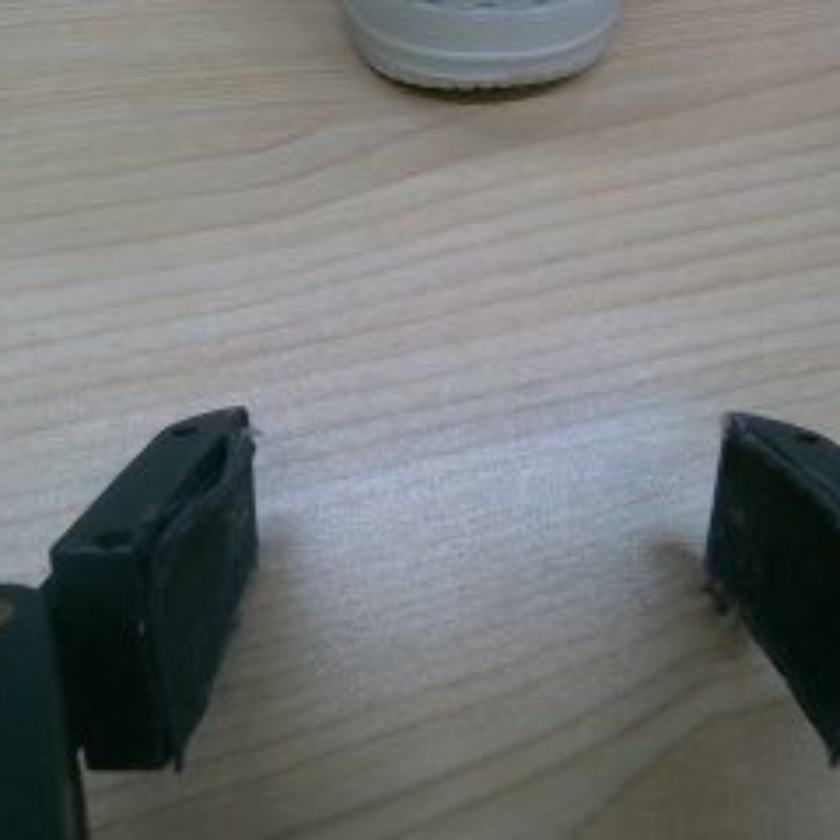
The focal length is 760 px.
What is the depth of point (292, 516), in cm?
11.0
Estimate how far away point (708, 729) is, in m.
0.096
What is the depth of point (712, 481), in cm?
11.3
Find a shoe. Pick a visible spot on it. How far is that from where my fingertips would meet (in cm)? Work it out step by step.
Where the fingertips would meet: pixel (482, 463), depth ≈ 11.2 cm
Shoe: pixel (453, 43), depth ≈ 14.1 cm
Forward = object depth − fingertip depth = 14.1 − 11.2 = 2.9 cm
Right of the fingertips ≈ -0.2 cm
Down from the fingertips ≈ -7.7 cm
Straight-line distance = √(forward² + right² + down²) = √(2.9² + (-0.2)² + (-7.7)²) = 8.2 cm
